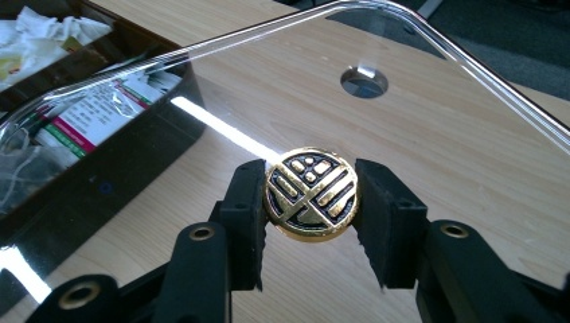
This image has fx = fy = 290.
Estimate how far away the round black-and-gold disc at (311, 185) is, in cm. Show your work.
True span ≈ 3.1 cm
Edges: (311, 148), (311, 241)
Span in the image = 241 - 148 = 93 px
Depth = focal length · true span / span in the image = 290 · 3.1 / 93 = 9.7 cm
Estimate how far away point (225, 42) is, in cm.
35.4
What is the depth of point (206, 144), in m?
0.266
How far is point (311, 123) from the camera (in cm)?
27.8
